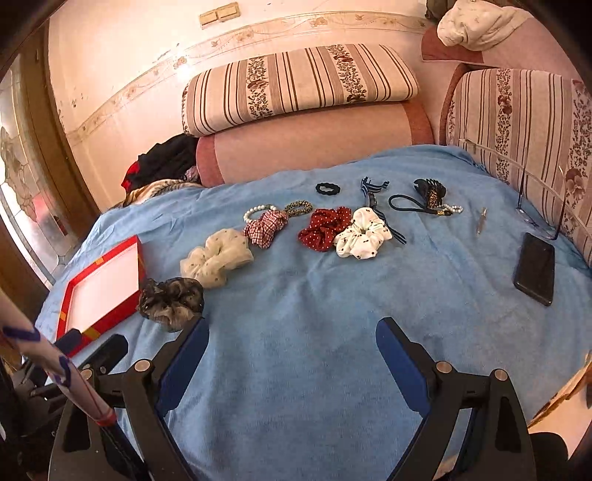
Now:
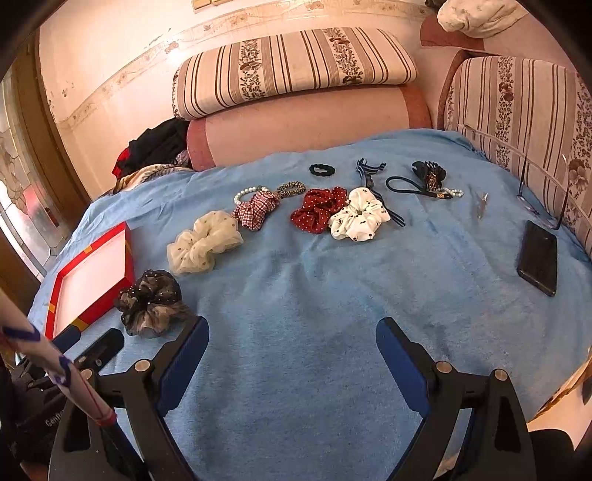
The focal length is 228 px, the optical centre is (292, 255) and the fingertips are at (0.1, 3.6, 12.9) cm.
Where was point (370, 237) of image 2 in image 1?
[373, 255]
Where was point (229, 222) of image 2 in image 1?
[239, 240]
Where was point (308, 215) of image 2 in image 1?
[314, 234]
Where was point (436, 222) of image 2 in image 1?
[436, 238]
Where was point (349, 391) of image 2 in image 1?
[352, 397]
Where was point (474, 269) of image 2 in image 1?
[472, 283]
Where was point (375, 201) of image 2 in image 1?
[377, 220]
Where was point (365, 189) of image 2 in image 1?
[368, 209]
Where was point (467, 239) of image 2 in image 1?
[465, 255]
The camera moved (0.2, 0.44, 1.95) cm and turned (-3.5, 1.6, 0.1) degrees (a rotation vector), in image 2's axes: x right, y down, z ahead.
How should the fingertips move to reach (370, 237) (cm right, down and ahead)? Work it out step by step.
In image 1: (373, 255)
Lens distortion: small
Corrected for the turn = (373, 255) rotated by (3.5, -1.6, -0.1) degrees = (366, 241)
Shift in x = 366 - 370 = -4 px, too small to triangulate
Depth: about 27.3 cm
Right of the camera: about 9.8 cm
Down from the camera: about -2.2 cm
From the fingertips = (right, down, depth) - fingertips = (9.8, -2.2, 27.3) - (0.1, 3.6, 12.9) = (9.7, -5.8, 14.4) cm
If I closed now, would that point be between the fingertips? no
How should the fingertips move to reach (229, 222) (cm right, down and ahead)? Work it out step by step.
In image 1: (239, 240)
Lens distortion: small
Corrected for the turn = (239, 240) rotated by (3.5, -1.6, -0.1) degrees = (232, 226)
Shift in y = 226 - 222 = 4 px, too small to triangulate
Depth: about 34.9 cm
Right of the camera: about -10.0 cm
Down from the camera: about -5.2 cm
From the fingertips = (right, down, depth) - fingertips = (-10.0, -5.2, 34.9) - (0.1, 3.6, 12.9) = (-10.1, -8.8, 22.0) cm
If I closed now, would that point be between the fingertips? no
